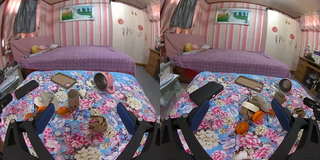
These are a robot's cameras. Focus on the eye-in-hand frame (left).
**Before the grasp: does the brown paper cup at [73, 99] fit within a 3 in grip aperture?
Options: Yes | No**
Yes

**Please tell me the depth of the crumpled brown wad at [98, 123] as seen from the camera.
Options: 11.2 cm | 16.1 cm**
16.1 cm

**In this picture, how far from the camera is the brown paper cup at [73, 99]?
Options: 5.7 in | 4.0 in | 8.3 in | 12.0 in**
8.3 in

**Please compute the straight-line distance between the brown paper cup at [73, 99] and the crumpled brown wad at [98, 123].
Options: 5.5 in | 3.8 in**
3.8 in

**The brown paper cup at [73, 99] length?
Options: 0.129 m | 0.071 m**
0.071 m

